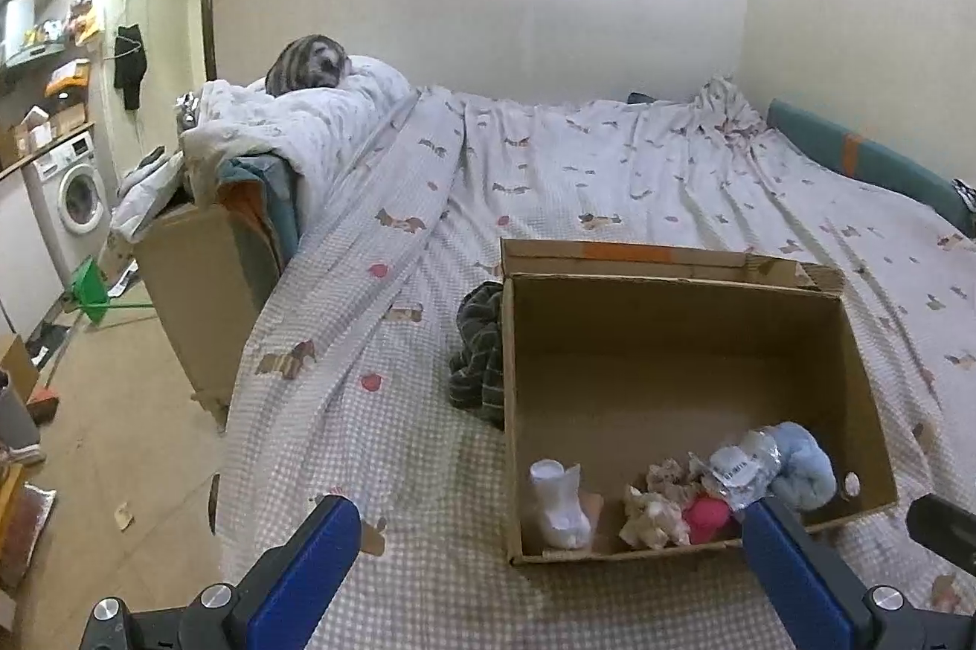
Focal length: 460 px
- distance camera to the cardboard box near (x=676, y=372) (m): 0.404
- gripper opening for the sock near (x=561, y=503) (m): 0.030
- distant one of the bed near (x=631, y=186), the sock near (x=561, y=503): bed
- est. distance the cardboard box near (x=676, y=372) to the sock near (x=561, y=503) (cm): 17.9
